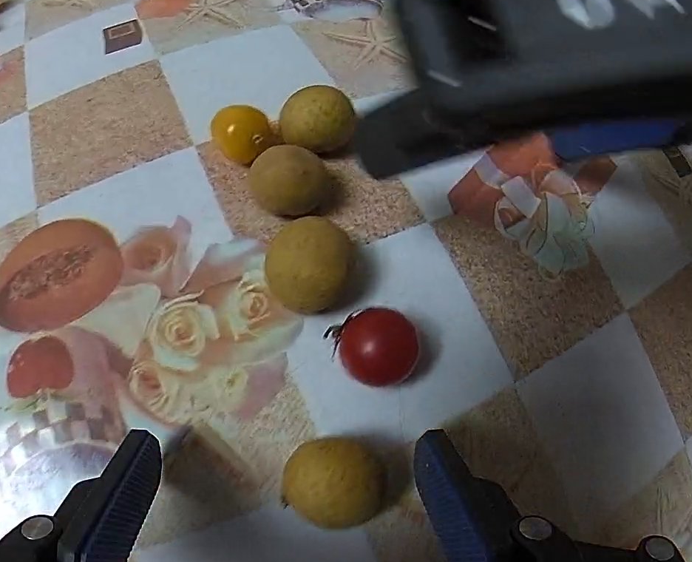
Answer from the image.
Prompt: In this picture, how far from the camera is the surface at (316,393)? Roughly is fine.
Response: 0.13 m.

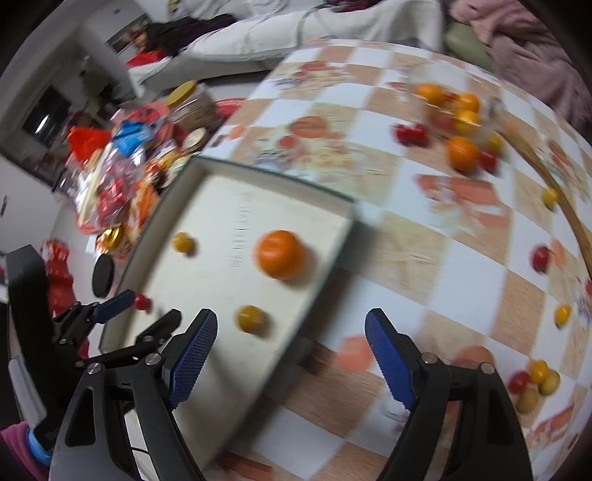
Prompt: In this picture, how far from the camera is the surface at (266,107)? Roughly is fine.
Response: 0.28 m.

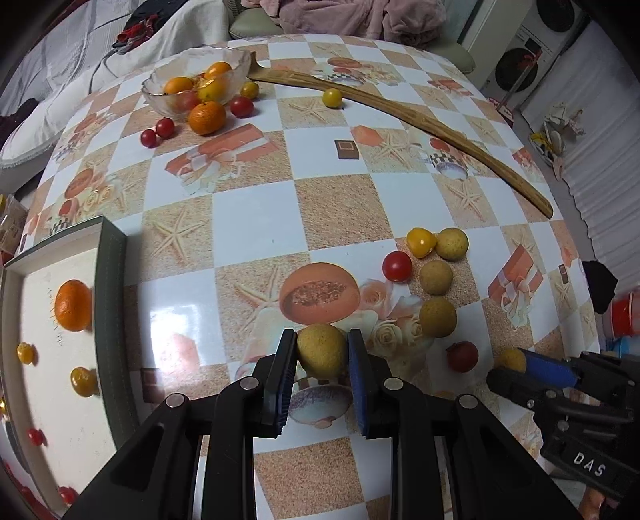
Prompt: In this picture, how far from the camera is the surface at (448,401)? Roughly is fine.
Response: 0.07 m.

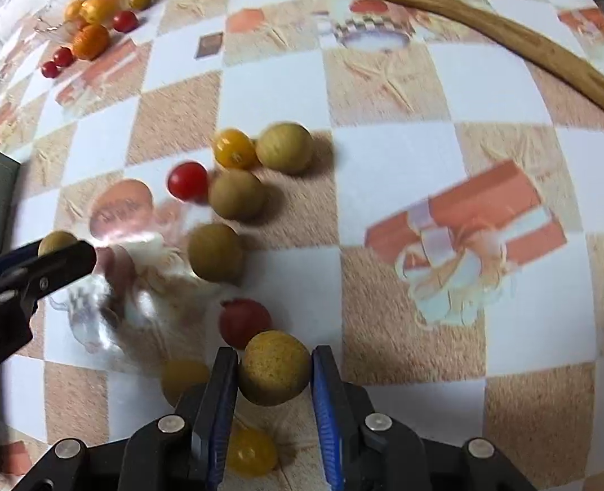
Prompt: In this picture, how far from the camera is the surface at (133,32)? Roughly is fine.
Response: 0.25 m.

